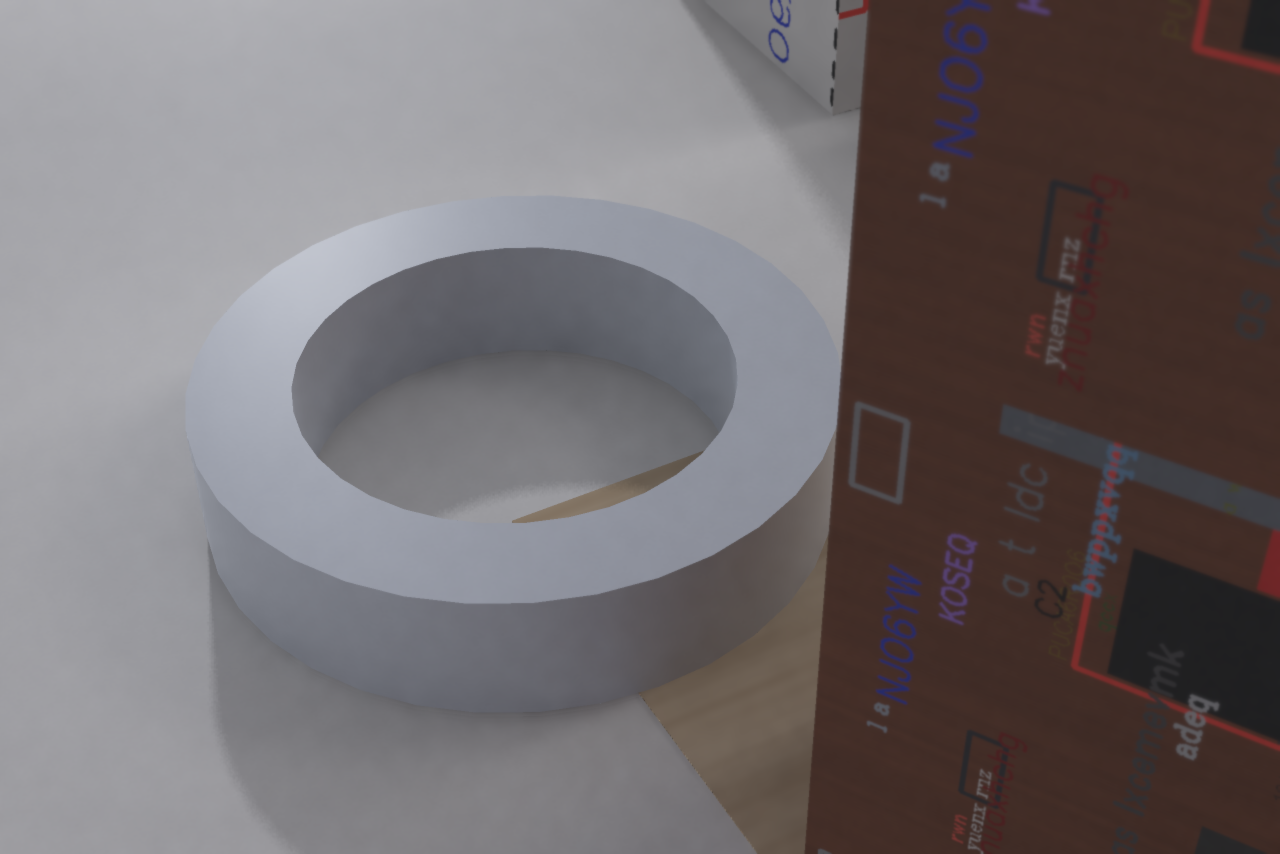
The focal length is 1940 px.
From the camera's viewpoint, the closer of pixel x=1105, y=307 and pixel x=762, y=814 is pixel x=1105, y=307.
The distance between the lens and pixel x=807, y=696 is 306 millimeters.
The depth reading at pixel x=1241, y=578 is 197 millimeters.
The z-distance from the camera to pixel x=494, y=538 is 299 millimeters.
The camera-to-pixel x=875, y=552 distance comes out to 223 millimeters.
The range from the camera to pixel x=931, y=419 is 207 millimeters.
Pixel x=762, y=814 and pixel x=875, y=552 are 78 millimeters apart.
